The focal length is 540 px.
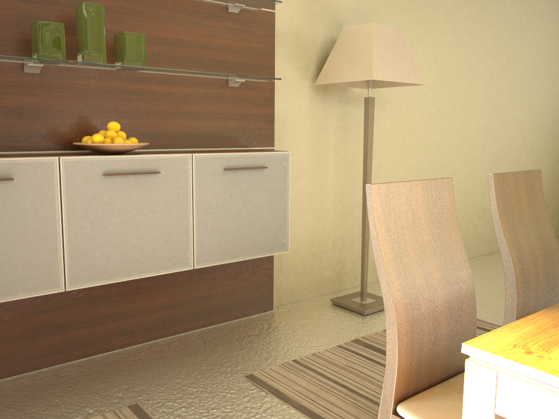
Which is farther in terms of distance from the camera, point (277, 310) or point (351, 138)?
point (351, 138)

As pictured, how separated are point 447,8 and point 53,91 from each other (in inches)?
125

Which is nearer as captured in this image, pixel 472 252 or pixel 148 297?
pixel 148 297

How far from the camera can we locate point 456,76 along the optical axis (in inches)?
176

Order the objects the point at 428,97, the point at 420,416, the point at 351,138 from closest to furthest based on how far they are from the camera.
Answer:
the point at 420,416 → the point at 351,138 → the point at 428,97

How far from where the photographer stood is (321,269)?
3754 mm

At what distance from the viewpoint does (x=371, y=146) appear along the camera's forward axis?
11.3 feet

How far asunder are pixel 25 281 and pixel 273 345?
131 centimetres

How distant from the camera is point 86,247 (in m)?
2.32

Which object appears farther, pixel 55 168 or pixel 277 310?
pixel 277 310

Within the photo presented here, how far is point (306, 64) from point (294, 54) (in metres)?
0.11

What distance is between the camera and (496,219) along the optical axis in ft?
5.66

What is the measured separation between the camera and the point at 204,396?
92.6 inches

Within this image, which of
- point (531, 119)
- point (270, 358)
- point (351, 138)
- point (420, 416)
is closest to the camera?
point (420, 416)

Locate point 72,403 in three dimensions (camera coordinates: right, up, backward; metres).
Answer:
(-0.88, -0.82, -2.29)

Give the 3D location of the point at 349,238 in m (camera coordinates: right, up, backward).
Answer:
(0.50, -0.21, -3.89)

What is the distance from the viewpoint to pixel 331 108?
3631mm

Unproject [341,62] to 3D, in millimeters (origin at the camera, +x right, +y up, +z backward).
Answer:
(379, 896, -3287)

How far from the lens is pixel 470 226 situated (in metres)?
4.87

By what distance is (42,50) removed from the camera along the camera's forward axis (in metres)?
2.24

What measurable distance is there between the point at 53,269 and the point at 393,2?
2979 millimetres

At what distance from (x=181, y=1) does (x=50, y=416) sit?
2.07m

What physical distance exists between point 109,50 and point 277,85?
1081 millimetres
